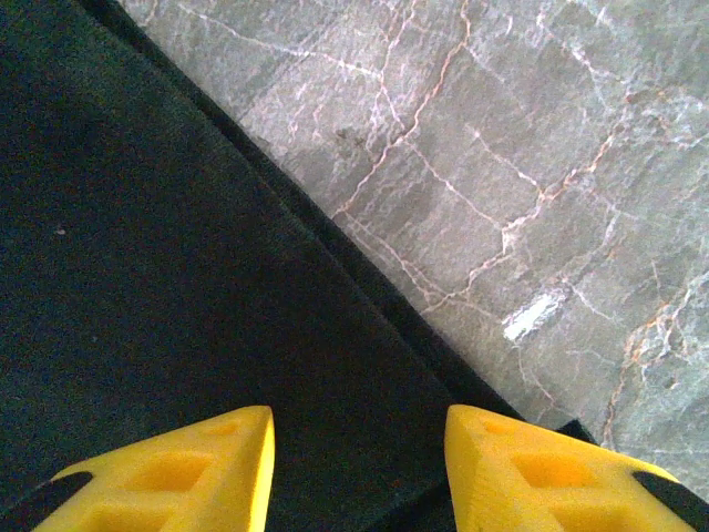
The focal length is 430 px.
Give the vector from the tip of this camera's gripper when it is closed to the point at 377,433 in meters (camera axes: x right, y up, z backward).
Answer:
(0.004, -0.003, -0.002)

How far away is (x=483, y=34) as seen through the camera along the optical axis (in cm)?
8.6

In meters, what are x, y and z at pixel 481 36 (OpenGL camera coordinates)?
(0.024, 0.045, -0.086)

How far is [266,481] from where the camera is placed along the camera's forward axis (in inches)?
3.38

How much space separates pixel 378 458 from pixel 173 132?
0.270ft

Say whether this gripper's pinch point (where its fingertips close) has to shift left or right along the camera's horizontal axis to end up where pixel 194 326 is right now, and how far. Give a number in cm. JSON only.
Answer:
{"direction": "left", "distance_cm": 3.7}

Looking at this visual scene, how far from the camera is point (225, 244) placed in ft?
0.303

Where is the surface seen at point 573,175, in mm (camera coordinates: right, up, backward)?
(45, 18, -91)

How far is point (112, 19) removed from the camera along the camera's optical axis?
86mm

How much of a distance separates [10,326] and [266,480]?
6.7 cm

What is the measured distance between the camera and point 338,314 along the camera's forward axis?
0.310ft

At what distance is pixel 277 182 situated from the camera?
92mm

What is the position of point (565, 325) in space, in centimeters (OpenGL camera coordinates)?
(4.6, -1.4, -9.7)

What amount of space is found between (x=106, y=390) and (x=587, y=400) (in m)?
0.112

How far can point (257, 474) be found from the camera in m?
0.079

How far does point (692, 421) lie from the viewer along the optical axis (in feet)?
0.332

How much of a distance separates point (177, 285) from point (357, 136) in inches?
1.99

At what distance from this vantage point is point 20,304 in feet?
0.313

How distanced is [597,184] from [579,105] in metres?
0.017

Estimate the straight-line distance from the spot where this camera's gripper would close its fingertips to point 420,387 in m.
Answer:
0.015
